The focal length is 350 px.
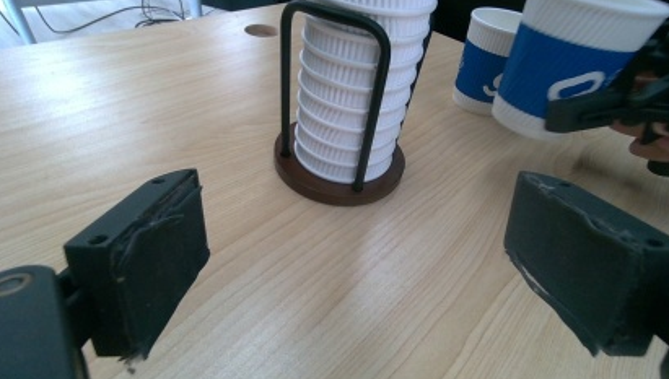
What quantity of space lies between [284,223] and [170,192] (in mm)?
164

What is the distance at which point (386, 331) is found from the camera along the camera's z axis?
0.20 m

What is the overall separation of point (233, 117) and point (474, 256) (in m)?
0.24

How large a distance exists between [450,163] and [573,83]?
0.11 m

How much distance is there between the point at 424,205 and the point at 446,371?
12.4 cm

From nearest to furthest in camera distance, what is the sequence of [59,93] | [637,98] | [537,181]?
[537,181] → [637,98] → [59,93]

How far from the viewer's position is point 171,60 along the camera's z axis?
39.5 cm

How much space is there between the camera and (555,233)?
0.258 ft

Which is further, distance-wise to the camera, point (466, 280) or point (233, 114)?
point (233, 114)

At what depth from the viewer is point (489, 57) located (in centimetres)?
34.8

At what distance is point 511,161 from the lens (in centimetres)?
33.6

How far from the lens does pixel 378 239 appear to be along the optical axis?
0.24 meters

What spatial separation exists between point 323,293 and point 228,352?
6.0cm

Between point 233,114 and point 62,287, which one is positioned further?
point 233,114

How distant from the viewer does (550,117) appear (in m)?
0.24

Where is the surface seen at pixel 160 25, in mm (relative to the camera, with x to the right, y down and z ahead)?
(-229, -216, 462)

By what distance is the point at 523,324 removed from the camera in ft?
0.69

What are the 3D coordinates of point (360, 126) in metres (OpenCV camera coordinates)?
(0.017, -0.041, 0.231)

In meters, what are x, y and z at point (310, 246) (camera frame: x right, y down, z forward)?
(-0.016, 0.038, 0.233)

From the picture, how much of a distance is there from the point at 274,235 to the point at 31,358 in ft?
0.62

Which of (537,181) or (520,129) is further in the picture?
(520,129)

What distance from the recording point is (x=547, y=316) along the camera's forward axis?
217 millimetres

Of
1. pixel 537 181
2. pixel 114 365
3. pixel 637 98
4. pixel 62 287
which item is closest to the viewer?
pixel 62 287
